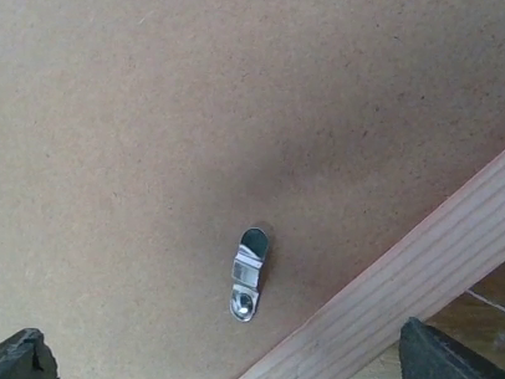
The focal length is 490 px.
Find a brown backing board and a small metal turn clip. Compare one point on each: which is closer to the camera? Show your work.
Brown backing board: at (82, 85), depth ≈ 17.3 cm
Small metal turn clip: at (254, 244), depth ≈ 13.0 cm
Compare the depths: 13.0 < 17.3
Answer: small metal turn clip
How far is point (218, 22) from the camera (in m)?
0.14
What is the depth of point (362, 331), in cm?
11.2
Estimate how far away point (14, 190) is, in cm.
19.3
